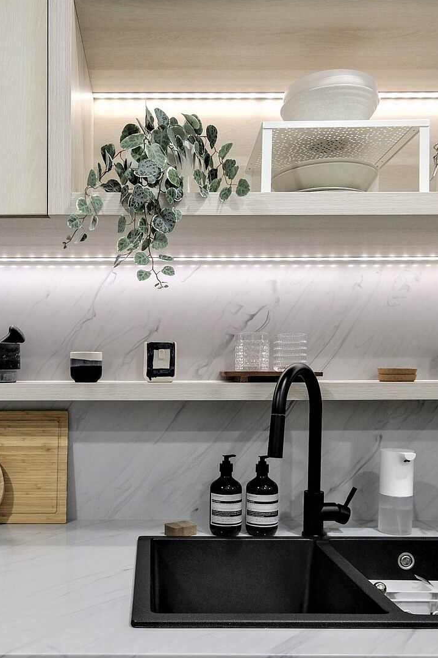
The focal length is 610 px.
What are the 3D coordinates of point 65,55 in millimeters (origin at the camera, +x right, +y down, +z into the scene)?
(-312, -553, 1242)

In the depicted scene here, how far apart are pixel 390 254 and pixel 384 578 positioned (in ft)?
2.59

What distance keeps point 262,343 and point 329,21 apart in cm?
74

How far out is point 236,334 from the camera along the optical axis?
1587mm

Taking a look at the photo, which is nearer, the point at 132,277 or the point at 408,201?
the point at 408,201

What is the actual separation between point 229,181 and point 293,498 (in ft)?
2.65

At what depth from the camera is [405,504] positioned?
1440 millimetres

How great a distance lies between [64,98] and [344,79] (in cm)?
58

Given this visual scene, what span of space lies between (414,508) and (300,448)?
33cm

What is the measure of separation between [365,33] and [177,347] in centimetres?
86

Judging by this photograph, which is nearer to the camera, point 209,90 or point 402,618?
point 402,618

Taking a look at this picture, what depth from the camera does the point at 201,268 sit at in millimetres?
1600

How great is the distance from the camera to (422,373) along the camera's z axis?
1618 mm

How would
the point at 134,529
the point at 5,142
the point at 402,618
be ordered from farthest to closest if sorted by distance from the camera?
the point at 134,529
the point at 5,142
the point at 402,618

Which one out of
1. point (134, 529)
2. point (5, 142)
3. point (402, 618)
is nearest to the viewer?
point (402, 618)

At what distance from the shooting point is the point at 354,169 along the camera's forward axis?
4.28 ft

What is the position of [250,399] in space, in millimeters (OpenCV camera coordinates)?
(71, 161, 1392)

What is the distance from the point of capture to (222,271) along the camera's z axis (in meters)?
1.60

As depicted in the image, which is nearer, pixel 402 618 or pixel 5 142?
pixel 402 618

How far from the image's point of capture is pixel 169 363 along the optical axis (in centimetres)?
149

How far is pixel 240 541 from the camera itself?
136 cm

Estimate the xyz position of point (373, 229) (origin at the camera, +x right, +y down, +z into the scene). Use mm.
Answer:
(349, -225, 1408)

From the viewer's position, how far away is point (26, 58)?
1.25 metres
